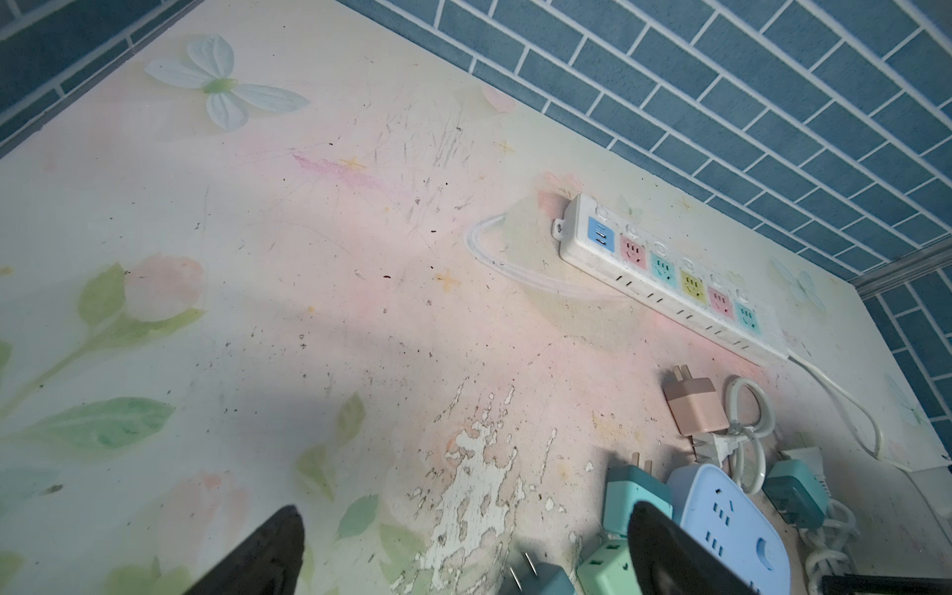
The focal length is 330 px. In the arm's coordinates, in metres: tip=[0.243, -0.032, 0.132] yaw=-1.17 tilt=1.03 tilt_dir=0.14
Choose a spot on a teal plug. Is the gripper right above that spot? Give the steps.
Teal plug: pixel (632, 486)
Spot straight below the gripper: (382, 514)
Offset right in the image: about 0.171 m
Offset up in the image: about 0.016 m
Image right, in the arm's axes = (cos(yaw), sin(yaw)) = (cos(-1.17), sin(-1.17)) = (0.390, -0.921)
Image up, in the arm's axes = (-sin(yaw), cos(yaw)) = (0.921, 0.390)
Move = offset right * image right + offset up * image up = 0.171 * (0.390, -0.921) + 0.016 * (0.921, 0.390) = (0.081, -0.151) m
Target = tip + move = (0.243, -0.032) + (0.081, -0.151) = (0.324, -0.183) m
Distance to move = sqrt(0.081^2 + (-0.151)^2) = 0.171 m
Lined up (within 0.02 m)? 0.171 >= 0.02, so no
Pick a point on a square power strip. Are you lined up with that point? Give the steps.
Square power strip: pixel (603, 244)
Spot straight below the gripper: (382, 514)
Offset right in the image: about 0.192 m
Offset up in the image: about 0.226 m
Image right, in the arm's axes = (cos(yaw), sin(yaw)) = (cos(-1.17), sin(-1.17)) = (0.390, -0.921)
Image up, in the arm's axes = (-sin(yaw), cos(yaw)) = (0.921, 0.390)
Move = offset right * image right + offset up * image up = 0.192 * (0.390, -0.921) + 0.226 * (0.921, 0.390) = (0.283, -0.089) m
Target = tip + move = (0.243, -0.032) + (0.283, -0.089) = (0.526, -0.121) m
Distance to move = sqrt(0.283^2 + (-0.089)^2) = 0.297 m
Lined up (within 0.02 m)? 0.297 >= 0.02, so no
